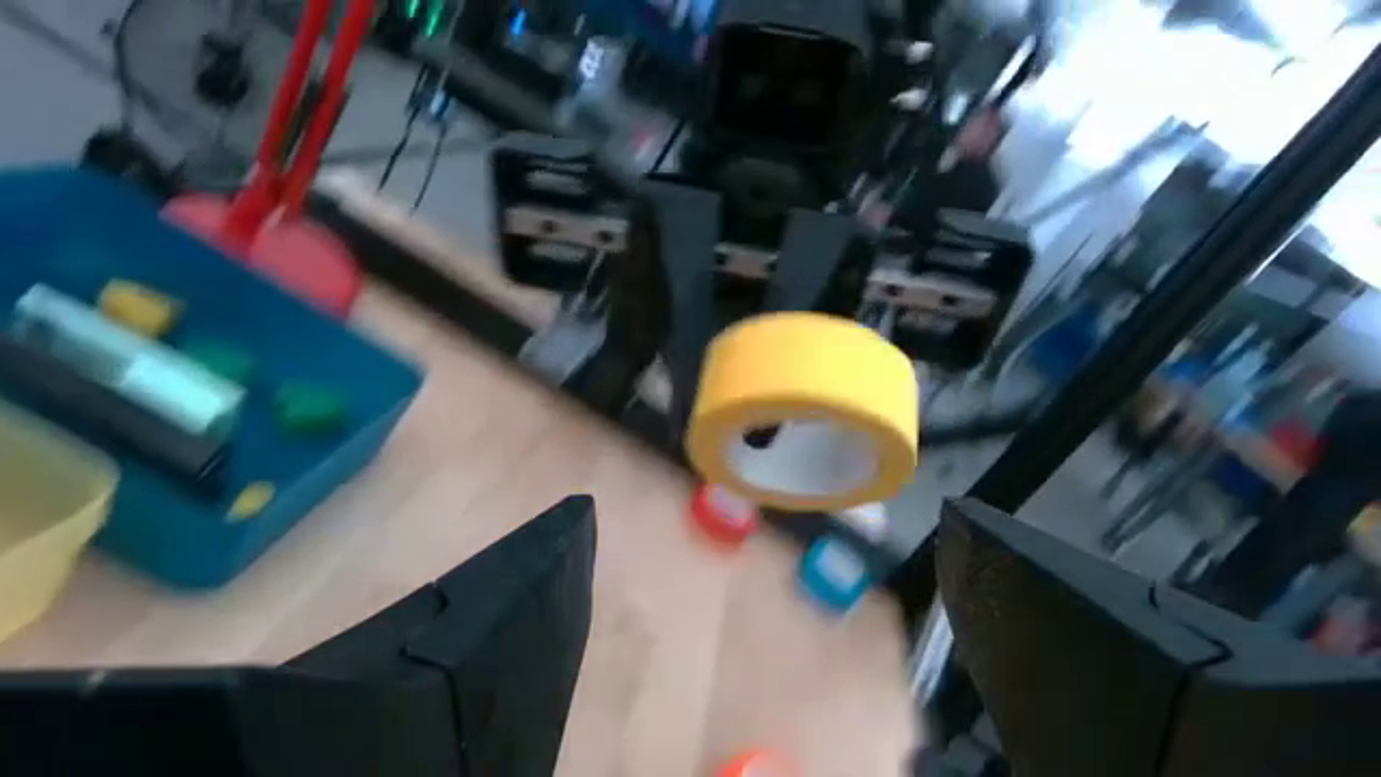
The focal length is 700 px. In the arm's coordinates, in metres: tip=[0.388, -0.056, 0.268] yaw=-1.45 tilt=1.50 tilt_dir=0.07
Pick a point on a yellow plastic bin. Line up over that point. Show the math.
Yellow plastic bin: pixel (59, 475)
Going straight down, the gripper lands: below the picture
Error right in the picture ≈ -0.187 m
Error up in the picture ≈ 0.153 m
Picture right, in the arm's axes = (cos(yaw), sin(yaw)) = (cos(-1.45), sin(-1.45)) = (0.121, -0.993)
Picture up, in the arm's axes = (-sin(yaw), cos(yaw)) = (0.993, 0.121)
Move = error right × picture right + error up × picture up = -0.187 × (0.121, -0.993) + 0.153 × (0.993, 0.121) = (0.129, 0.204) m
Goal = tip + move = (0.388, -0.056) + (0.129, 0.204) = (0.517, 0.148) m
Distance to move = √(0.129² + 0.204²) = 0.241 m
Lined up already (within 0.02 m)? 0.241 ≥ 0.02, so no
